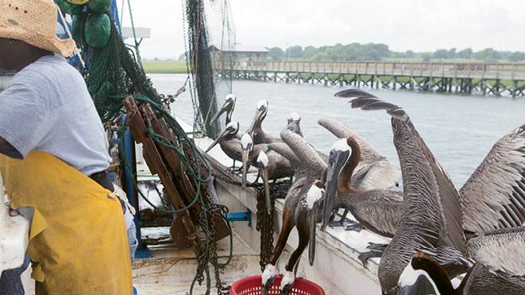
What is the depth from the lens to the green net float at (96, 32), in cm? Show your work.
Edge pixels: (96, 12), (96, 48)
Physical span parallel to the image plane ≈ 35.2 cm
Span in the image = 48 − 12 = 36 px
Focal length ≈ 530 px
Distance = focal length × physical span / span in the image = 530 × 35.2 / 36 = 518.2 cm
